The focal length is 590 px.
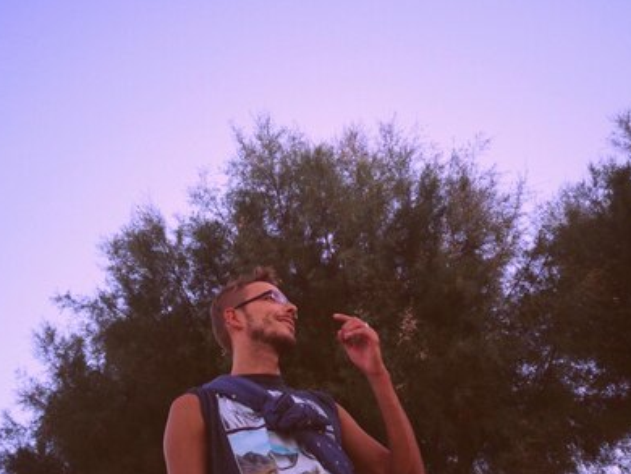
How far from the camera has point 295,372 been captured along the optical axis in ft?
34.5

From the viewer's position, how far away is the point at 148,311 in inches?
492

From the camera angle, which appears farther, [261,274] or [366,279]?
[366,279]

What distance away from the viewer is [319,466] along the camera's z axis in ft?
8.01

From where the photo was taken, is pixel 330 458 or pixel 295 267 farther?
pixel 295 267

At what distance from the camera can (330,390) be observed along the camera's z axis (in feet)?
33.3

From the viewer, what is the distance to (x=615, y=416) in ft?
40.0

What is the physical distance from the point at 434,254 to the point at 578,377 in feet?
12.7

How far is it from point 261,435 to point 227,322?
3.49 feet

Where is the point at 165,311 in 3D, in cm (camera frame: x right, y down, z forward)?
(-317, 159, 1254)

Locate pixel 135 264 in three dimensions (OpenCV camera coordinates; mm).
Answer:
(-4072, 630, 13387)

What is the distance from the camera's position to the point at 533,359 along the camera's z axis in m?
11.1

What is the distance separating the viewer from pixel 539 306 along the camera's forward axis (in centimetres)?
1130

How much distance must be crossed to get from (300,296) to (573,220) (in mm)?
7029

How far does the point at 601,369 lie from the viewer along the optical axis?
12647 mm

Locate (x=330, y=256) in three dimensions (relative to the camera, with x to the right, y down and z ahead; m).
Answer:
(0.32, 0.41, 12.19)

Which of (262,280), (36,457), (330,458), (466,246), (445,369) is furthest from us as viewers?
(36,457)

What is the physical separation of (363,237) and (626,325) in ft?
19.8

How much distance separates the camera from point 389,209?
12592 mm

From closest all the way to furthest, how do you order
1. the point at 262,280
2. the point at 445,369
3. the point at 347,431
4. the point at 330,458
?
the point at 330,458, the point at 347,431, the point at 262,280, the point at 445,369

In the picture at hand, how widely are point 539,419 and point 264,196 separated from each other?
23.8ft

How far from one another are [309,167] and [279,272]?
10.1ft
